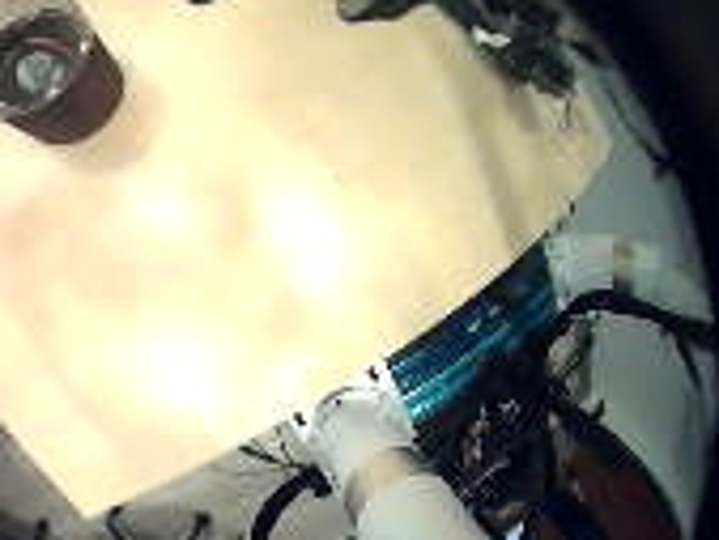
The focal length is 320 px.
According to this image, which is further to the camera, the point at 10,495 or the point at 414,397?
the point at 10,495

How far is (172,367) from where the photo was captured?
276 mm

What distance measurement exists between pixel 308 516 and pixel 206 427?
1.254m

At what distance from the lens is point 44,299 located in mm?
220

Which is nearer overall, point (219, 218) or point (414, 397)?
point (219, 218)

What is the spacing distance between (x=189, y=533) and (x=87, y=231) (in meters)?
1.402

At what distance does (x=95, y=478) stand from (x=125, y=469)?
49 millimetres

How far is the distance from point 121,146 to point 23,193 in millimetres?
119

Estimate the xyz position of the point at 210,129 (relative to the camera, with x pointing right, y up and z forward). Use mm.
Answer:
(-122, 143, 296)

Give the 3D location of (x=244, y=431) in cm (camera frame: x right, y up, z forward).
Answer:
(-11.0, -17.3, 30.8)

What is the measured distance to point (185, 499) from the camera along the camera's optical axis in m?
0.927

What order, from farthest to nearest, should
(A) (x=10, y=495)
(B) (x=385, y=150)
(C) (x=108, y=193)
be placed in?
(A) (x=10, y=495) → (B) (x=385, y=150) → (C) (x=108, y=193)

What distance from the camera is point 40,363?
21.2cm

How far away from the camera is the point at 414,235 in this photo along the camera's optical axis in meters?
0.375

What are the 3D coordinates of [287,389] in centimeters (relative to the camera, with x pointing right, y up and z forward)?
(-6.8, -12.2, 32.5)

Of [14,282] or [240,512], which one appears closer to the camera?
[14,282]

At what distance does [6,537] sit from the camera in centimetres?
48.2

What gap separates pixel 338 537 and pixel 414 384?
1340mm

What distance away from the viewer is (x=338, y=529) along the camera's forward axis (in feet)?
4.119

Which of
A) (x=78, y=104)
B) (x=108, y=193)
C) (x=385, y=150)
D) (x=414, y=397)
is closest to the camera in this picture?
(x=78, y=104)

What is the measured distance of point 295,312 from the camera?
0.326 metres

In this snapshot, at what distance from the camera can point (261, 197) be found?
0.313 metres

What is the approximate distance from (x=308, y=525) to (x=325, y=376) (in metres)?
1.305
